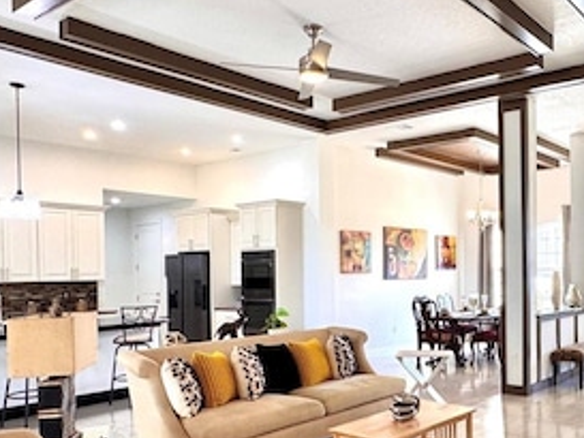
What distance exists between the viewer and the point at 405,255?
9483 mm

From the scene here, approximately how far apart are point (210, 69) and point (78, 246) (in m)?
4.08

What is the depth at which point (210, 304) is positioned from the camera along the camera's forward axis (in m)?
8.98

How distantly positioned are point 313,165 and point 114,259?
4.78 meters

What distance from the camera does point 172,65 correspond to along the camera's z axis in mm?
5707

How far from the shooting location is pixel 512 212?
593cm

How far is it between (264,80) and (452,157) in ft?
14.0

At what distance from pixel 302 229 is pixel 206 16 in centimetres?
412

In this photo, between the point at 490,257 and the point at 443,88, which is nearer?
the point at 443,88

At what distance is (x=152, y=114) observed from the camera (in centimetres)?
738

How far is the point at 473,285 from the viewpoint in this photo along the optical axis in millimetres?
10713

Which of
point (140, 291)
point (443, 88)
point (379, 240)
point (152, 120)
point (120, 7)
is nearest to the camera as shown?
point (120, 7)

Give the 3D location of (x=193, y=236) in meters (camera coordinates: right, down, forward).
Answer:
(-1.37, 0.32, 9.51)

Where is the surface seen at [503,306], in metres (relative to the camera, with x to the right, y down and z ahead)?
(2.31, 0.95, 5.93)

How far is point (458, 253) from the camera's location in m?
10.7

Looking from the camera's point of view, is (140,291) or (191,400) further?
(140,291)

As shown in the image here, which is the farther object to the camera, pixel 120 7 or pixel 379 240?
pixel 379 240

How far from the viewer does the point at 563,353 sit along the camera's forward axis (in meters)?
5.97

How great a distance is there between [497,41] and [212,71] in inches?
105

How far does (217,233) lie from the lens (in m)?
9.26

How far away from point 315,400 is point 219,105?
3.64 m

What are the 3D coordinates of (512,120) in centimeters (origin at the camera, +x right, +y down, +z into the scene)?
(238, -106, 601)

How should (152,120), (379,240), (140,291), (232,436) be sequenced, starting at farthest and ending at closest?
1. (140,291)
2. (379,240)
3. (152,120)
4. (232,436)
